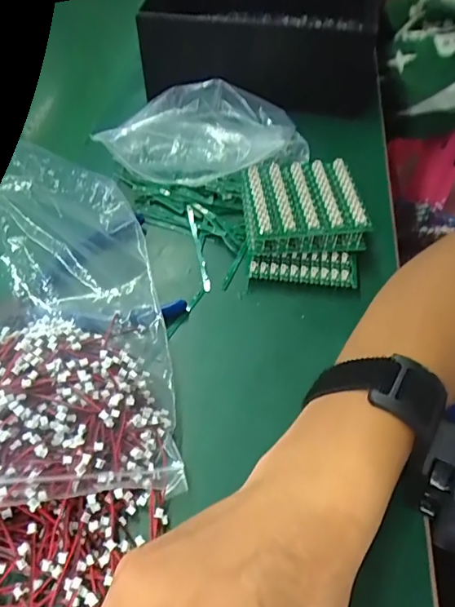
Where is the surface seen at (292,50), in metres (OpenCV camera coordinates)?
(0.095, -0.368, 0.696)

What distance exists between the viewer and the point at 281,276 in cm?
35.7

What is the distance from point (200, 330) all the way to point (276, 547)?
19.3cm

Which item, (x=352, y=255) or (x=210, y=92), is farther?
(x=210, y=92)

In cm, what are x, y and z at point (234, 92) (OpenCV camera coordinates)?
(0.6, -18.3, 41.5)

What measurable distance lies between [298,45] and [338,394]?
0.609m

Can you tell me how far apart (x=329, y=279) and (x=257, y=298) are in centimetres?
5.5

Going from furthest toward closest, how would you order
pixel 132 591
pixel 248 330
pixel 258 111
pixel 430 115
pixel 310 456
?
pixel 430 115 > pixel 258 111 > pixel 248 330 > pixel 310 456 > pixel 132 591

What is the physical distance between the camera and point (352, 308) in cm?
35.3

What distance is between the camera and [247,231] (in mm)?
374

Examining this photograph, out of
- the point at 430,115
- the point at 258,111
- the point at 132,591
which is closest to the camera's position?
the point at 132,591

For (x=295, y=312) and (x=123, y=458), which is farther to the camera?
(x=295, y=312)

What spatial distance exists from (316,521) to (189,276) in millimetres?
231

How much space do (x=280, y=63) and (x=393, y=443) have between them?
0.699 meters

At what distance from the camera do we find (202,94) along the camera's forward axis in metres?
0.422

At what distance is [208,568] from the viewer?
155 millimetres

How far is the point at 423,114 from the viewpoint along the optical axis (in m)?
1.070

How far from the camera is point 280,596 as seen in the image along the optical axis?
154mm

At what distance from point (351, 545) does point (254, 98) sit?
0.362m

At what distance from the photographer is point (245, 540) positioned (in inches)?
6.54

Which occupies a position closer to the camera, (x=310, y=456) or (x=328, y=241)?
(x=310, y=456)

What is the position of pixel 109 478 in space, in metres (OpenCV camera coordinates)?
(-0.063, 0.093, 0.253)

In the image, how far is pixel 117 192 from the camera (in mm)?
366
